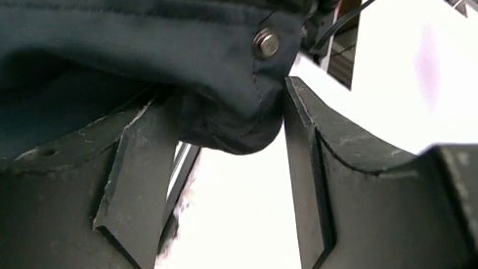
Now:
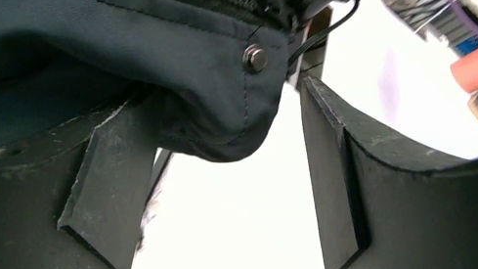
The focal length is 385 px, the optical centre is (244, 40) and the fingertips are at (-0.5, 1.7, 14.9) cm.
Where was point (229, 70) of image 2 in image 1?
[241, 59]
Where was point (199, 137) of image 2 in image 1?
[221, 130]
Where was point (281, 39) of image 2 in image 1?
[295, 23]
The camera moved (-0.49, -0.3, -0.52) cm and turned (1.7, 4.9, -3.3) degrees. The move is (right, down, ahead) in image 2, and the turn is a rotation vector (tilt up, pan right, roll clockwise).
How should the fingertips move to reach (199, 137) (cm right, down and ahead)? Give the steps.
In image 1: (221, 130)
Lens distortion: small
With the camera's turn undone = (221, 130) rotated by (-1.7, -4.9, 3.3) degrees = (182, 141)
Disparity in x = 182 - 199 = -17 px
Pixels from centre = 182 - 244 = -62 px
Depth = (focal length * move right - pixels from centre * move ahead) / disparity = (385 * (-0.49) - (-62) * (-0.52)) / (-17) = (-188.65 - 32.24) / (-17) = -220.89 / (-17) = 13.0 cm
Right of the camera = (x - centre x) * depth / focal length = (199 - 244) * 13.0 / 385 = -1.5 cm
Down from the camera = (y - centre y) * depth / focal length = (137 - 40) * 13.0 / 385 = 3.3 cm
Offset = (right, down, depth) - fingertips = (-1.5, 3.3, 13.0) - (-0.5, 1.7, 14.9) = (-1.0, 1.6, -1.9) cm
Between the fingers? yes
